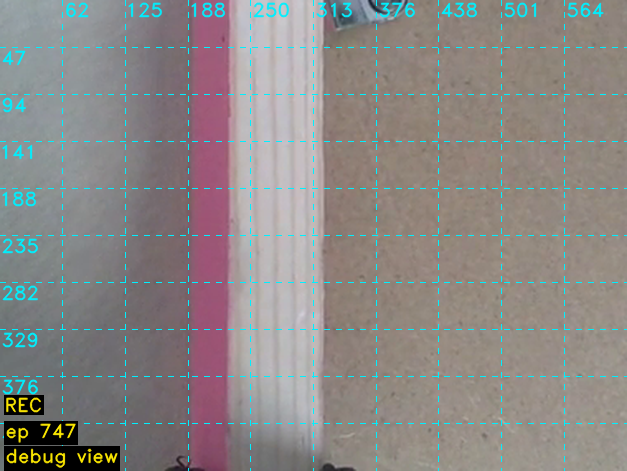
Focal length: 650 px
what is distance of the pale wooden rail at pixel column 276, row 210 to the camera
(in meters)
0.08
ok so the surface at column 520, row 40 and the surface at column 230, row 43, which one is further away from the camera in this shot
surface at column 520, row 40
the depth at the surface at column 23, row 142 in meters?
0.09
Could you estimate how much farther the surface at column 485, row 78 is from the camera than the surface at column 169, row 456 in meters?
0.03
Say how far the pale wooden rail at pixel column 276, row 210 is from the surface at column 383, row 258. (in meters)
0.04
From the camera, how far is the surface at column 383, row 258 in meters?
0.12
